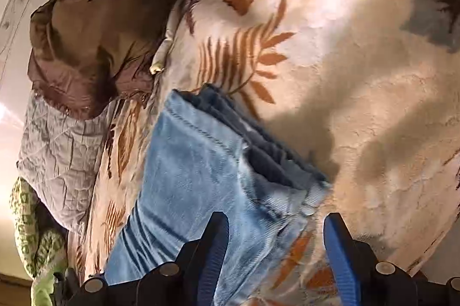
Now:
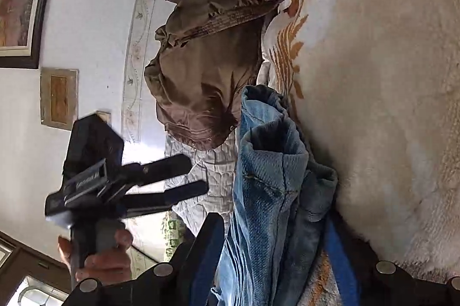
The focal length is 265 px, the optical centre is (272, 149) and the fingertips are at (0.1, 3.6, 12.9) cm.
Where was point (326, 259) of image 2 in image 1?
[304, 239]
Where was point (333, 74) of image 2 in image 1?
[322, 95]
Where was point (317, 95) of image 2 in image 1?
[297, 106]
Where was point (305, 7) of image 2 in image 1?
[287, 24]
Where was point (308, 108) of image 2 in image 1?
[278, 113]
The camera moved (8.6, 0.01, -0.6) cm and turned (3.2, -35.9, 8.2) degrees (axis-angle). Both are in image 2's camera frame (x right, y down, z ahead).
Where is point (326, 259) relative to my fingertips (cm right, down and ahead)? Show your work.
Same point in image 1: (304, 239)
Lens distortion: large, but it has little effect on this depth
With the camera's turn undone = (304, 239) rotated by (-3.2, 35.9, -8.2) degrees = (544, 271)
Parallax in x = 544 - 326 = 218 px
Pixels from centre = 544 - 272 = 272 px
Depth = (focal length * move right - pixels from centre * move ahead) / parallax = (265 * 8.6 - 272 * (-0.6)) / 218 = (2279 - (-163.2)) / 218 = 2442.2 / 218 = 11.2 cm
Right of the camera ≈ 2.4 cm
Down from the camera ≈ 5.0 cm
From the fingertips = (right, down, depth) - fingertips = (2.4, 5.0, 11.2) - (0.1, 3.6, 12.9) = (2.3, 1.4, -1.7) cm
Would closing now pinch that exact spot? maybe
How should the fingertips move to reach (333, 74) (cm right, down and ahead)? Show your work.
Same point in image 1: (322, 95)
Lens distortion: small
With the camera's turn undone = (322, 95) rotated by (-3.2, 35.9, -8.2) degrees = (536, 68)
Parallax in x = 536 - 333 = 203 px
Pixels from centre = 536 - 272 = 264 px
Depth = (focal length * move right - pixels from centre * move ahead) / parallax = (265 * 8.6 - 264 * (-0.6)) / 203 = (2279 - (-158.4)) / 203 = 2437.4 / 203 = 12.0 cm
Right of the camera ≈ 2.9 cm
Down from the camera ≈ -3.6 cm
From the fingertips = (right, down, depth) - fingertips = (2.9, -3.6, 12.0) - (0.1, 3.6, 12.9) = (2.8, -7.2, -0.9) cm
Would closing now pinch that exact spot? no
